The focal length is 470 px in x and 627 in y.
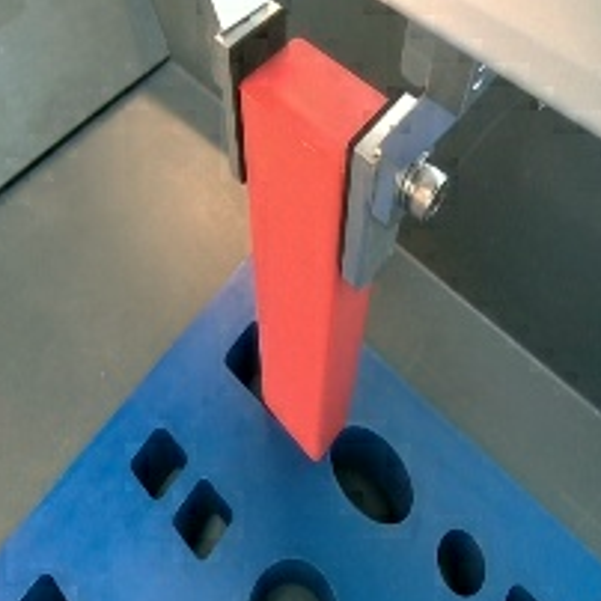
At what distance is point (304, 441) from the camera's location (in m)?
0.215

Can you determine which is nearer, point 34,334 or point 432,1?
point 432,1

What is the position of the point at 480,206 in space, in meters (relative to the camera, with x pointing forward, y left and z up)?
(0.312, -0.120, 0.047)

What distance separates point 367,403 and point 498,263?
13.2 centimetres

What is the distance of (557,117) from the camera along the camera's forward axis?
26.2 centimetres

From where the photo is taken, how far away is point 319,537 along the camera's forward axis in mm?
224

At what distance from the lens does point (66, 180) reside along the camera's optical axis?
0.384 m

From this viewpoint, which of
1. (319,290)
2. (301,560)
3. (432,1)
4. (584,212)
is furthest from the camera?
(584,212)

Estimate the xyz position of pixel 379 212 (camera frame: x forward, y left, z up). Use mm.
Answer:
(115, -19, 16)

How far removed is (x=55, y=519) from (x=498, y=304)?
0.959ft

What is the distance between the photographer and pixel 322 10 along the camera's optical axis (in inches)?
12.80

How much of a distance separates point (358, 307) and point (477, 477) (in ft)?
0.399

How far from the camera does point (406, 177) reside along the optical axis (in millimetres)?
110

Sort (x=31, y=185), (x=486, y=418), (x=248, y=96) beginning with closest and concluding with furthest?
1. (x=248, y=96)
2. (x=486, y=418)
3. (x=31, y=185)

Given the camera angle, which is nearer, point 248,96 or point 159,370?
point 248,96

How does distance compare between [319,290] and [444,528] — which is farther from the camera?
[444,528]

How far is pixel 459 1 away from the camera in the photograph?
0.253 feet

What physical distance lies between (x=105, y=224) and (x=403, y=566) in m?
0.287

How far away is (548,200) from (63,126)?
385 mm

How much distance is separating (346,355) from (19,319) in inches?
10.38

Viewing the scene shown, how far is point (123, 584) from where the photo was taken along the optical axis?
211 mm

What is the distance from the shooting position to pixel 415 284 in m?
0.351

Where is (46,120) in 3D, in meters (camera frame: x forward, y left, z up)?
(0.394, 0.222, 0.118)
